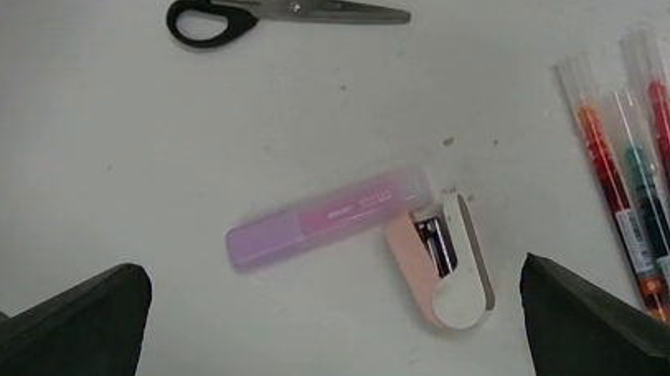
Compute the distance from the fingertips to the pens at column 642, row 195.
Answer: ~209 millimetres
